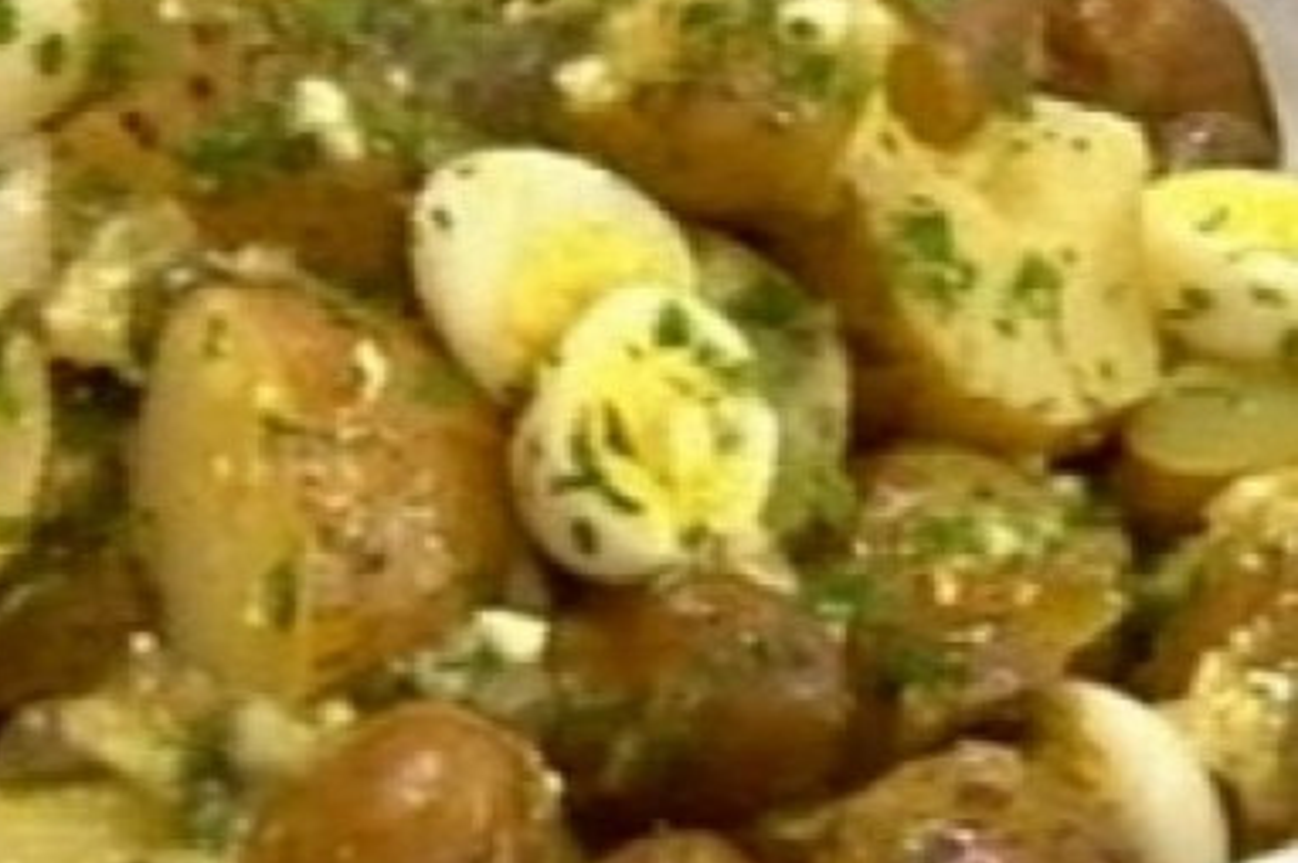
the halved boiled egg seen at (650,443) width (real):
1.2 in
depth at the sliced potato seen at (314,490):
34.9 in
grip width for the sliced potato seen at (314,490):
1.7 in
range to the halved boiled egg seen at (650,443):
35.4 in
